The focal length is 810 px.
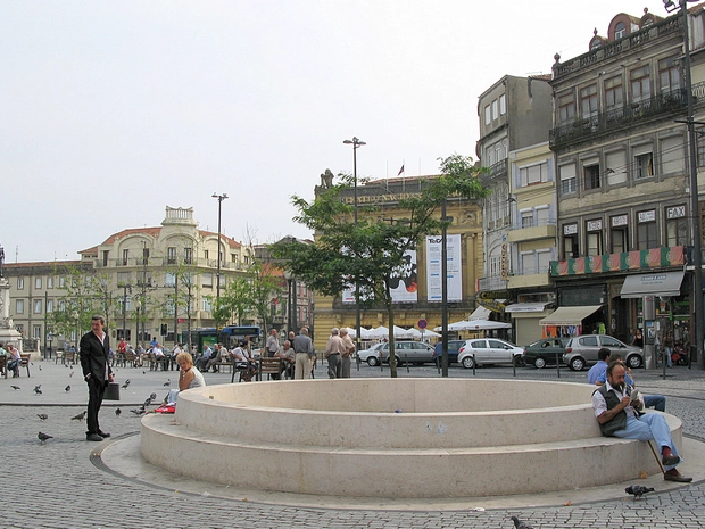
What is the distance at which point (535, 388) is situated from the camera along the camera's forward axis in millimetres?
12151

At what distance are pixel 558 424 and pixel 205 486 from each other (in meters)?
3.62

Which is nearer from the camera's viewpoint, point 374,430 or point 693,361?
point 374,430

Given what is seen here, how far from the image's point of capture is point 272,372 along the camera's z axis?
2243 cm

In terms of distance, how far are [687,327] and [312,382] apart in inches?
1096

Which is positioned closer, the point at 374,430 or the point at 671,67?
the point at 374,430

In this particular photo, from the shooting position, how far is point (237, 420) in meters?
8.54

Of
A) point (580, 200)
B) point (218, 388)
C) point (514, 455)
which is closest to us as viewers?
point (514, 455)

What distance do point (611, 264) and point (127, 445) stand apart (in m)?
32.3

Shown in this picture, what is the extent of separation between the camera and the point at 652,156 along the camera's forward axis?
3778cm

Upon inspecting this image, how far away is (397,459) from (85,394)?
49.6 ft

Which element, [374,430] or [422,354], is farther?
[422,354]

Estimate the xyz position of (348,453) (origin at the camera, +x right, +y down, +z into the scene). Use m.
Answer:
(-0.04, 1.76, 7.59)

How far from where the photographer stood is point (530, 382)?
12205 millimetres

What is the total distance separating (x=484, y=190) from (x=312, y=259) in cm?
598

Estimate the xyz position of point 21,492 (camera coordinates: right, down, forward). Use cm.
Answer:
(-328, 225, 799)

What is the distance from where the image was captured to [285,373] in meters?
23.4

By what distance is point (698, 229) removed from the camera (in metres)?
29.2

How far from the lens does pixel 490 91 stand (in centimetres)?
5251

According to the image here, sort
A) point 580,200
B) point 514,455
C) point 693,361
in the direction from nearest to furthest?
point 514,455, point 693,361, point 580,200

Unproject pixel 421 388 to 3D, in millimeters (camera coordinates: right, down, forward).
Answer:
(1094, 1973, 12959)

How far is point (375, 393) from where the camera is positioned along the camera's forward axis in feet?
42.7

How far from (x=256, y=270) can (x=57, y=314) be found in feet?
77.1
